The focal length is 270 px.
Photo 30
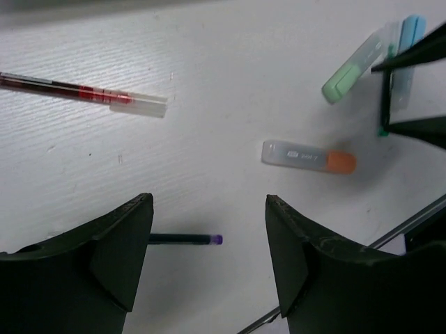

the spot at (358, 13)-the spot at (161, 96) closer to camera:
The spot at (161, 96).
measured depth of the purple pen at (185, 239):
241 mm.
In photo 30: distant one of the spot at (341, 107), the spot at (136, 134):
The spot at (341, 107).
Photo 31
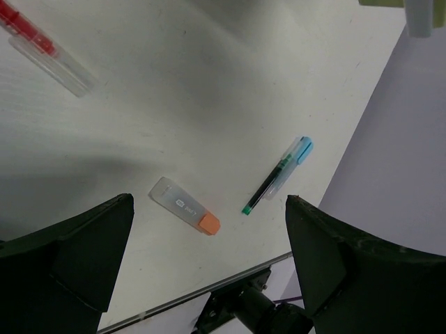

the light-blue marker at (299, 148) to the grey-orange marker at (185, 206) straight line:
229 mm.
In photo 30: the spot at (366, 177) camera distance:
334 mm.
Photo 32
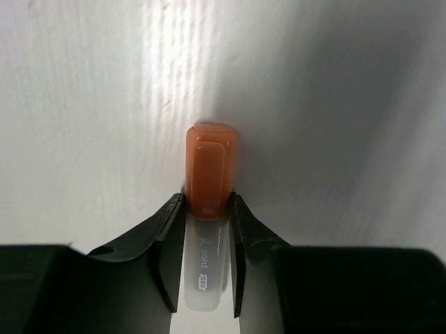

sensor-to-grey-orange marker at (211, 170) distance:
125 mm.
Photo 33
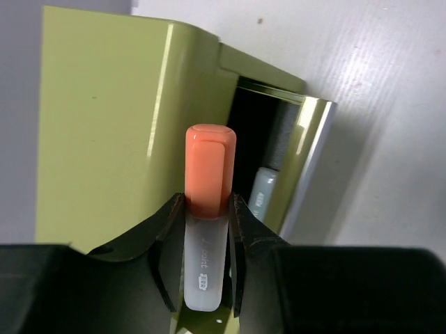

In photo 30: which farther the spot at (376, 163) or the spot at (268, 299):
The spot at (376, 163).
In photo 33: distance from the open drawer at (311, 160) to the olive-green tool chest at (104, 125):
137 mm.
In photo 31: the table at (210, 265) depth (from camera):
383 mm.
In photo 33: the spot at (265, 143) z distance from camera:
253 mm.
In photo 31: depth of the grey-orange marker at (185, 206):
269 mm.
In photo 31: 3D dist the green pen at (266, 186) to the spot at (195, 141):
173 mm.
